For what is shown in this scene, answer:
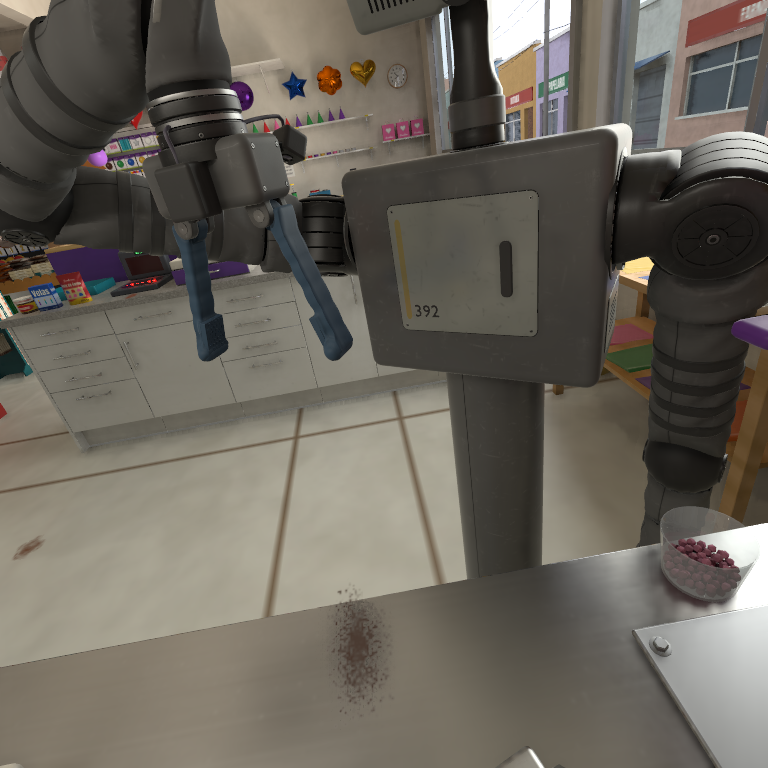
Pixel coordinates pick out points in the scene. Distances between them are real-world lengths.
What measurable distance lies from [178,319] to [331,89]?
17.927 ft

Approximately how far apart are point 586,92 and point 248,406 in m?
2.734

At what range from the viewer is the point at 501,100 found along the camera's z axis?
0.481m

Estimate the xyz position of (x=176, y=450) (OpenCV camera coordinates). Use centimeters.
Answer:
(-121.9, 39.1, 253.8)

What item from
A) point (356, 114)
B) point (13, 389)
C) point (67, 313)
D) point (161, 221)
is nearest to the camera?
point (161, 221)

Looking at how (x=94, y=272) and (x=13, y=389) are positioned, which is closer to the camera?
(x=94, y=272)

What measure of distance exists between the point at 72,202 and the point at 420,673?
627 millimetres

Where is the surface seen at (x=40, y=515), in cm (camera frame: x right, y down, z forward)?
(-173.9, 66.6, 218.8)

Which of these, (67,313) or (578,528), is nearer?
(578,528)

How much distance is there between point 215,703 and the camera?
41.2 centimetres

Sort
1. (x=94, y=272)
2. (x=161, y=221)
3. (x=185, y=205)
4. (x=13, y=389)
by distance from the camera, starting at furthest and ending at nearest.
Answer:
(x=13, y=389)
(x=94, y=272)
(x=161, y=221)
(x=185, y=205)

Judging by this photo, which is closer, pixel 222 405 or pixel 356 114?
pixel 222 405

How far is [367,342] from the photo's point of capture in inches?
99.55

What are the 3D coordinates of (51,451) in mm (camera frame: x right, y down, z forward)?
(-2131, 433, 2770)

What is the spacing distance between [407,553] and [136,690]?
1.275 metres

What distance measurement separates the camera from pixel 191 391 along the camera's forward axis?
2.566m

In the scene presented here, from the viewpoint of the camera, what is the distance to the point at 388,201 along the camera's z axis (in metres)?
0.523

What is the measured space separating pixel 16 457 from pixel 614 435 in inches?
138.93

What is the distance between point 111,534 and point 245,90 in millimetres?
6407

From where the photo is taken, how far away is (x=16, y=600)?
5.636 feet

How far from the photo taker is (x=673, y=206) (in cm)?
39.3

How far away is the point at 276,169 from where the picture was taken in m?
0.319

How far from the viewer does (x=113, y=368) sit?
2.458 m
